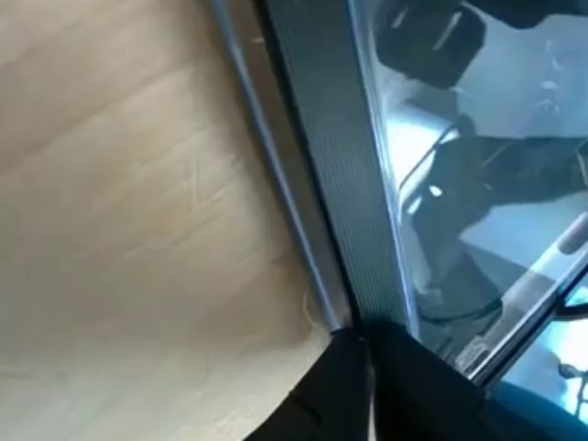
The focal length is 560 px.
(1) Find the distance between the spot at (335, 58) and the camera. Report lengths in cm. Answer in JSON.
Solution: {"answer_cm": 8.6}
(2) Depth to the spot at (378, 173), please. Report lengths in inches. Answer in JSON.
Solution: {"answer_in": 4.0}
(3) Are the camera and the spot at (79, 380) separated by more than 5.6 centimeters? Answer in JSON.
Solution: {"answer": true}
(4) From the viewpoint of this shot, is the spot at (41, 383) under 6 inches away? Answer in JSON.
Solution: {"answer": true}
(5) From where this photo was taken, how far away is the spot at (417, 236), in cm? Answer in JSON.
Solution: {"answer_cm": 12.8}
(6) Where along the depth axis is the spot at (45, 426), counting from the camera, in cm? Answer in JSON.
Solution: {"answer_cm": 7.5}
